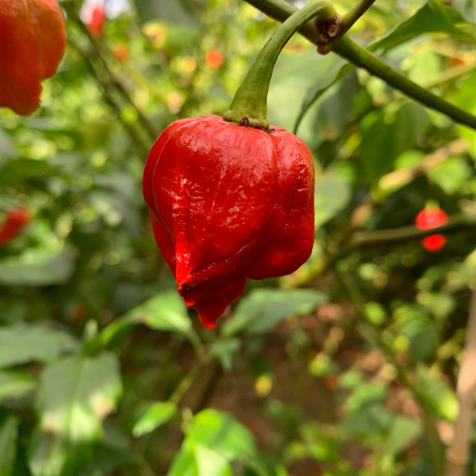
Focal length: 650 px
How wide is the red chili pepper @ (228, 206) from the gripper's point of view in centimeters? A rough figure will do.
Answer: 5
